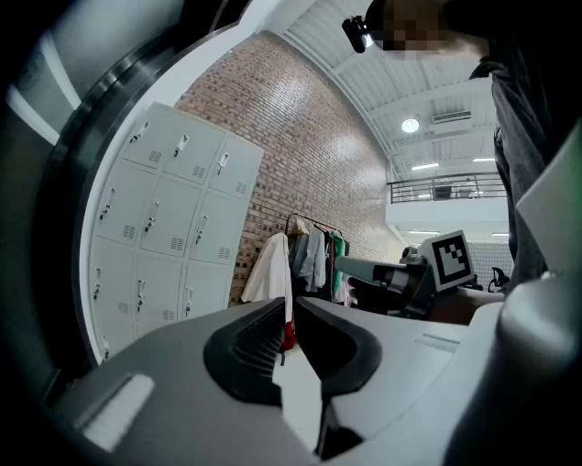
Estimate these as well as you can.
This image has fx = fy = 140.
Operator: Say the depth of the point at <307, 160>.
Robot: 1.82m.
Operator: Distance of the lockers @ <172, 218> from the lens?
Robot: 0.63m.
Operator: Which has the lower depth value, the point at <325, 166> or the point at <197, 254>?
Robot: The point at <197, 254>.
